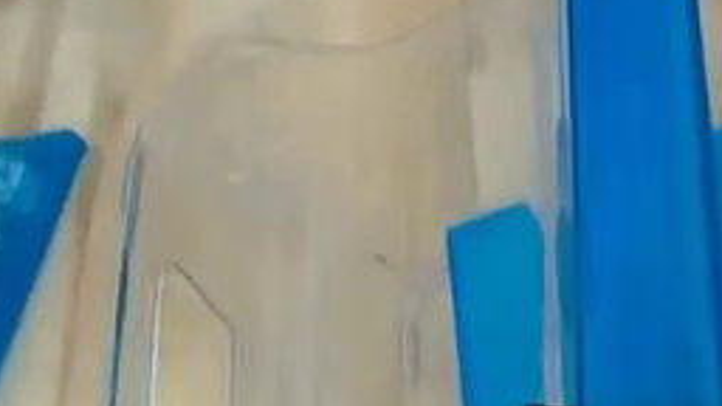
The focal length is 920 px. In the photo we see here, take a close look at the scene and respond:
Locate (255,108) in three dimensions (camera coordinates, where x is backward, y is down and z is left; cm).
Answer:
(-40.7, -3.9, 4.3)

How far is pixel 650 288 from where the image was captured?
7.9cm

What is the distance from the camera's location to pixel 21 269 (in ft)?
1.413

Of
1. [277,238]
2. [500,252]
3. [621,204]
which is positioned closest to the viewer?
[621,204]

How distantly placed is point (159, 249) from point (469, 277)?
0.533ft

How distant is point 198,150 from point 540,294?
0.198m

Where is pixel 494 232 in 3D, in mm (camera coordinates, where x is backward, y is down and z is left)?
(-285, 9, -42)

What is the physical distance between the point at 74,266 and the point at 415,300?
17.8 centimetres

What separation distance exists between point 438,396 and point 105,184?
0.214 m

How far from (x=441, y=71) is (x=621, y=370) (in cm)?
28.8

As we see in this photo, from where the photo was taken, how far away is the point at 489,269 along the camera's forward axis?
0.278 m

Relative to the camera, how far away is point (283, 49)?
416mm

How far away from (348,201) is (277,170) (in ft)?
0.139

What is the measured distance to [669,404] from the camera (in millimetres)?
73

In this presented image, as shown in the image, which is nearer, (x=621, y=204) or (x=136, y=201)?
(x=621, y=204)

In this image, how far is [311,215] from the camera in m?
0.358

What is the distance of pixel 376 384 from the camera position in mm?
303

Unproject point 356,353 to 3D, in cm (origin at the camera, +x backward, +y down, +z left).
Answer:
(-31.4, 5.1, 0.1)

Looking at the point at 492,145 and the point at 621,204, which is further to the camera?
the point at 492,145

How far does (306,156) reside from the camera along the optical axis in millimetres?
375

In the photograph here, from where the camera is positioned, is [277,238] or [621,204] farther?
[277,238]

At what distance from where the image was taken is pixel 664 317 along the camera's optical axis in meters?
0.077

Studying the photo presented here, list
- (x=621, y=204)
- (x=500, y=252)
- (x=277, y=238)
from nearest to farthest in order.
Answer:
(x=621, y=204)
(x=500, y=252)
(x=277, y=238)
